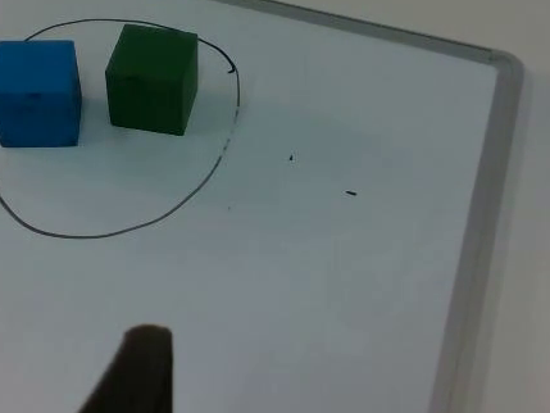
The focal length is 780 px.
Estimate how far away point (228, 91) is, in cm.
53.8
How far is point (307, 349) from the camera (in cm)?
40.7
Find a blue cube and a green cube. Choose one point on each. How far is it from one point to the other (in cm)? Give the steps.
Blue cube: at (37, 92), depth ≈ 46.4 cm
Green cube: at (151, 80), depth ≈ 47.4 cm
Offset across the image ≈ 6.8 cm
Depth offset = 47.4 - 46.4 = 1.0 cm
Straight-line distance = √(offset across the image² + depth offset²) = √(6.8² + 1.0²) = 6.9 cm
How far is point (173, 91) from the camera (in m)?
0.478
